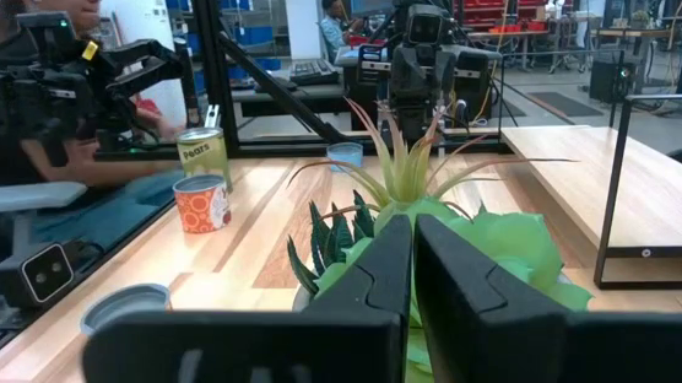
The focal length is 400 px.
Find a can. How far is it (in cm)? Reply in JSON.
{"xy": [200, 190], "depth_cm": 48.9}
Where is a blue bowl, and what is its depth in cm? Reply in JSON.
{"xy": [350, 147], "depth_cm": 75.7}
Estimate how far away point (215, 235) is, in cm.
48.5
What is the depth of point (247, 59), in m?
0.756
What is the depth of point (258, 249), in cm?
45.0
